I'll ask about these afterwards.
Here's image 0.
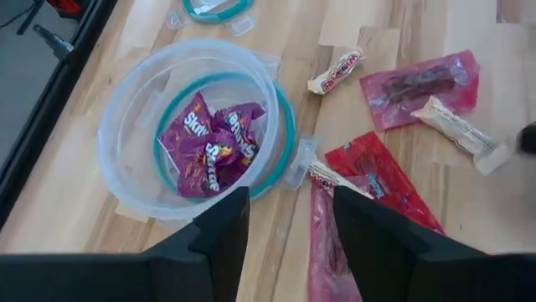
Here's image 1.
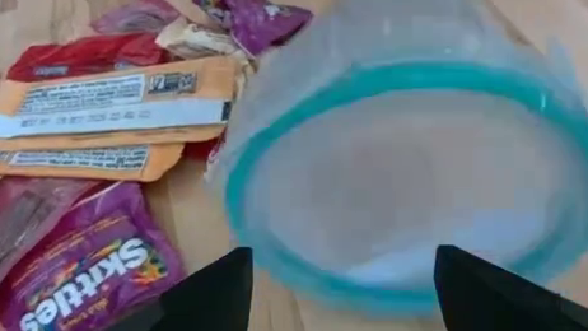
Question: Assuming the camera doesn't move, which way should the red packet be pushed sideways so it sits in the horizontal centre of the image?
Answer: right

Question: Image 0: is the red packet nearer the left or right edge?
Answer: right

